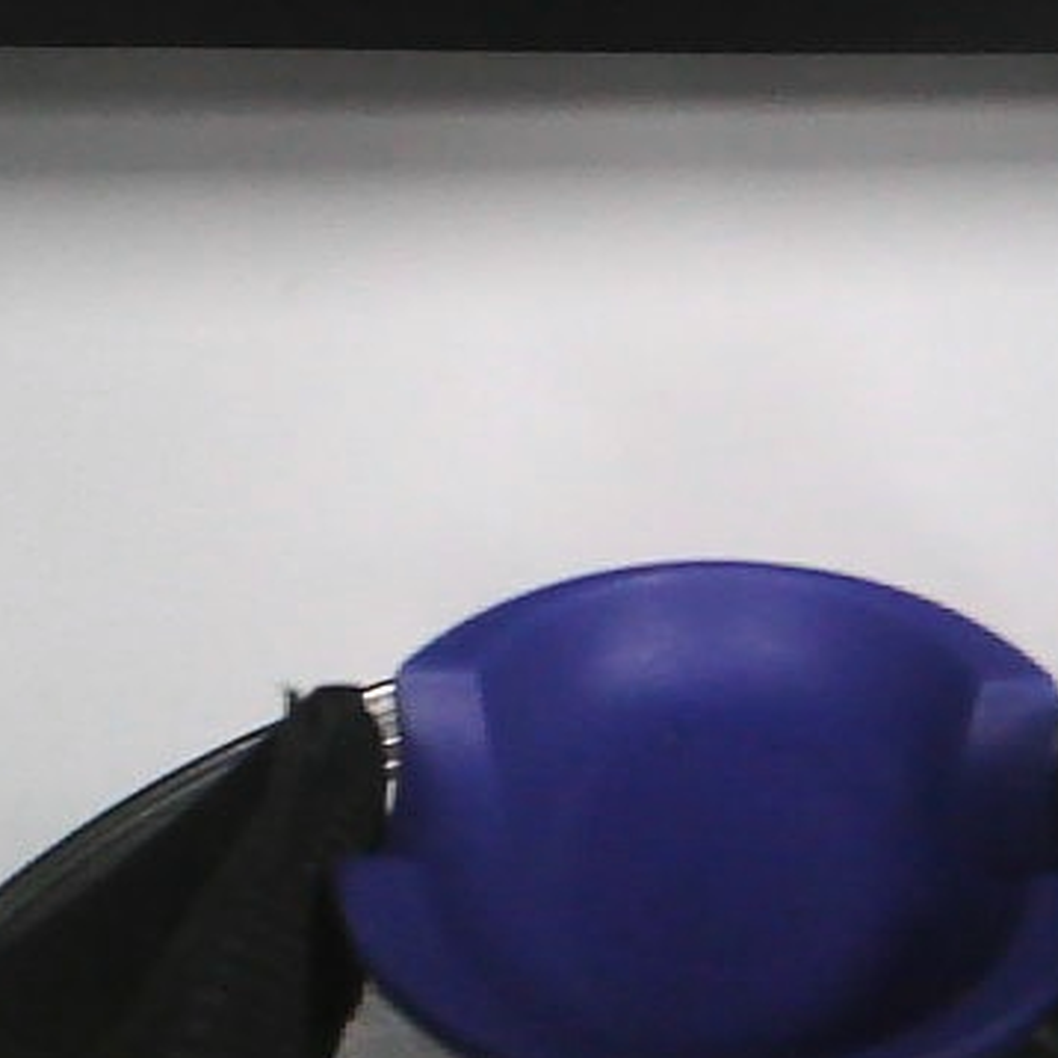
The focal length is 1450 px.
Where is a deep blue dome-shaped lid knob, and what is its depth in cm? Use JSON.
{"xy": [713, 867], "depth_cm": 11.9}
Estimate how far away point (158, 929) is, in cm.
7.6
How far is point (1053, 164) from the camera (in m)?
0.430
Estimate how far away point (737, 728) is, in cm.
13.0
